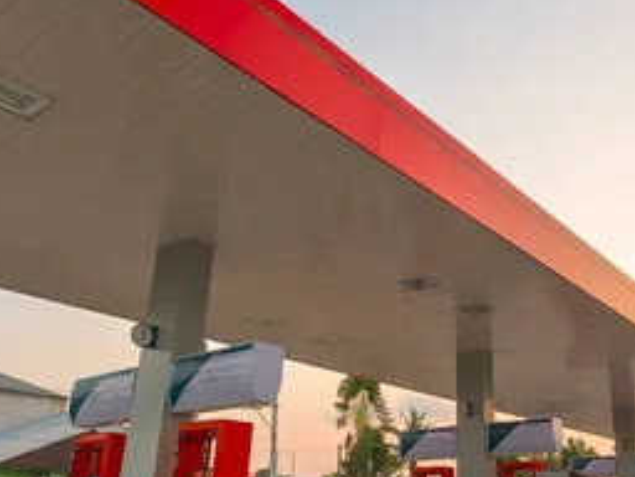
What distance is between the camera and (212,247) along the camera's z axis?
9910 millimetres

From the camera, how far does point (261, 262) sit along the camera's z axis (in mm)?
10459

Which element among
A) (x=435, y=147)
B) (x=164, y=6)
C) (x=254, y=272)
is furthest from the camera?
(x=254, y=272)

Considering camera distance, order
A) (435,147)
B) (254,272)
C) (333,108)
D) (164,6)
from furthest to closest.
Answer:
(254,272)
(435,147)
(333,108)
(164,6)

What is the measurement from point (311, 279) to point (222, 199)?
121 inches

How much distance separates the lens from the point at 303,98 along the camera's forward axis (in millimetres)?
6171

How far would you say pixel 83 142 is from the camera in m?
7.33

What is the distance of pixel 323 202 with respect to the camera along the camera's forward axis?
8.18 metres

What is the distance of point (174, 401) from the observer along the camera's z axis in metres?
8.40

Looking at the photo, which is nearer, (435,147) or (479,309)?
(435,147)

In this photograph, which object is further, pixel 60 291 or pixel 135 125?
pixel 60 291

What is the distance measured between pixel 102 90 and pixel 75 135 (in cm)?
96

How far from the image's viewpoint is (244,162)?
7437mm

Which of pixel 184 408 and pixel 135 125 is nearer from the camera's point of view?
pixel 135 125

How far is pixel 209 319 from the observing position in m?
14.0

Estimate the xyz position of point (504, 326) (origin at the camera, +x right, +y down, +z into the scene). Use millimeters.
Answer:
(3463, 1626, 12396)

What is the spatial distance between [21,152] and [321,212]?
3.10 m

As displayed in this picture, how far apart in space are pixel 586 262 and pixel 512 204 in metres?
2.38

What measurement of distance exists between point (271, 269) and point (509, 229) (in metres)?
3.81

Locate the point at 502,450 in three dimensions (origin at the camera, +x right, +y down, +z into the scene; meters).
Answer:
(3.60, 4.14, 12.99)

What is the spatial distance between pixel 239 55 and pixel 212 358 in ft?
11.9

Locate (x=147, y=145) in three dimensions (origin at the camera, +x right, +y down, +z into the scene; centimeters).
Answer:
(-159, -89, 732)

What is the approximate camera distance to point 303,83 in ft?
20.3
